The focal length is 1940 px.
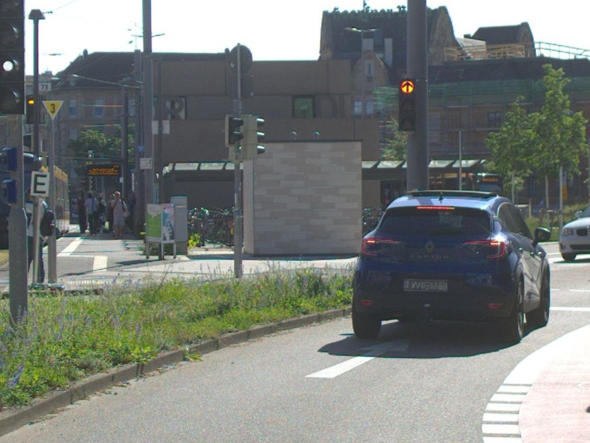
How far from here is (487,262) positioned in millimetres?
20324

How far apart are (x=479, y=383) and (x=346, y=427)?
342 centimetres

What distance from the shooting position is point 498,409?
14.4 meters

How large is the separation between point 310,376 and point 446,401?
2.09 m

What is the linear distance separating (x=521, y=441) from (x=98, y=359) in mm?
4482

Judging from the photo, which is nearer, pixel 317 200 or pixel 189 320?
pixel 189 320

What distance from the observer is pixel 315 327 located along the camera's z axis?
22.3 metres

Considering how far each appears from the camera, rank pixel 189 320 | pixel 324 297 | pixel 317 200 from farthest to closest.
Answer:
1. pixel 317 200
2. pixel 324 297
3. pixel 189 320

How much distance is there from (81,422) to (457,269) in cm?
785

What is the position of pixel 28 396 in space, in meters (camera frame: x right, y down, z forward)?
(-1.81, 1.18, 13.15)

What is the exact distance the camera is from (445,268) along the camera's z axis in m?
20.5

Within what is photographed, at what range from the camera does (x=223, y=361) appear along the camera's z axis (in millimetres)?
18093

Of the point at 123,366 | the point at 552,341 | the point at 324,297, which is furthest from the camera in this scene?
the point at 324,297

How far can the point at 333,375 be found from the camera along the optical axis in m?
16.9

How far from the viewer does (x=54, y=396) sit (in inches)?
544

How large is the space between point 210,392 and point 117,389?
2.54 feet

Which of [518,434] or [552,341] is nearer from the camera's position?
[518,434]

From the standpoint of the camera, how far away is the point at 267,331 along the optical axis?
810 inches

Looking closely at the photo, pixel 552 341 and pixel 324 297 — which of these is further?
pixel 324 297

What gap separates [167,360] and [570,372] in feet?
11.8

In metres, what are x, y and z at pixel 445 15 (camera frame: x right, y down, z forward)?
(2.30, -3.14, 29.99)

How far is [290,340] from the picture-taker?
20532mm

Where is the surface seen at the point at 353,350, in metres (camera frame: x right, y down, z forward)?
(0.59, 1.28, 19.52)
